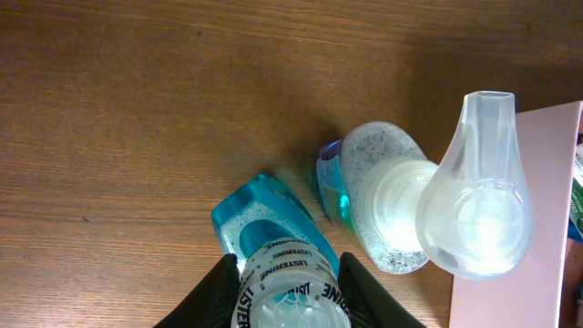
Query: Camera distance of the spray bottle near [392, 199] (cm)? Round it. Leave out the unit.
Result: 12
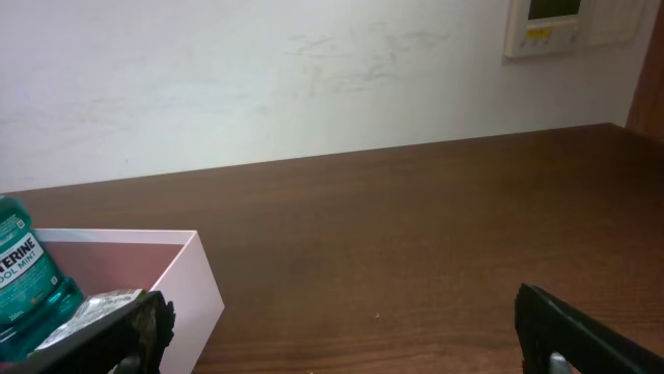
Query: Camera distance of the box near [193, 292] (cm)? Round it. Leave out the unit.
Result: 27
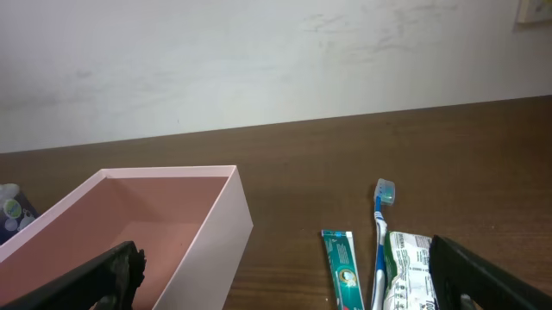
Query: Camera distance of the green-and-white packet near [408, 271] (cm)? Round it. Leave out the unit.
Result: 23
